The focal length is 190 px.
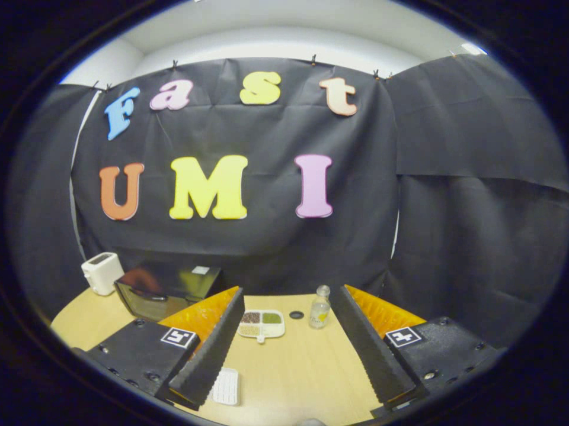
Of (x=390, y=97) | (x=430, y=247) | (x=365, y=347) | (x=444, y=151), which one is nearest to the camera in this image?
(x=365, y=347)

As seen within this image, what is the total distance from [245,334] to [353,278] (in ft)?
2.127

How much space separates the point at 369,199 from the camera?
872 mm

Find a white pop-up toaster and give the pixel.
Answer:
(101, 273)

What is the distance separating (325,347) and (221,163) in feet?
2.979

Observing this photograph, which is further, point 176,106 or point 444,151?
point 176,106

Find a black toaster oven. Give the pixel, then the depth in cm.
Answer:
(164, 290), 42.9 cm

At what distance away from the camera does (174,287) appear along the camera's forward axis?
1.489 ft

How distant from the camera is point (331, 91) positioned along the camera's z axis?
0.776 meters

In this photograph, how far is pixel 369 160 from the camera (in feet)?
2.811

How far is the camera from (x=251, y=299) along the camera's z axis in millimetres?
713

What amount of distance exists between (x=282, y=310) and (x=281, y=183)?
0.609m

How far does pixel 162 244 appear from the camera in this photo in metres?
0.766

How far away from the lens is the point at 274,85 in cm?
74.7

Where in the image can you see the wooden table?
(293, 367)

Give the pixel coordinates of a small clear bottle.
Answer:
[319,307]

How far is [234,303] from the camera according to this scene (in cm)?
11.8

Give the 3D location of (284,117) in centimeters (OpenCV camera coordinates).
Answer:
(-0.6, -51.9, 79.7)

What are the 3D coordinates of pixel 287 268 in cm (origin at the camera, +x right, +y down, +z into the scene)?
(1.4, 29.4, 85.3)

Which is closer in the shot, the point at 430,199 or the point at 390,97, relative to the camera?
the point at 430,199

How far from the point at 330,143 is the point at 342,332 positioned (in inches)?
35.25
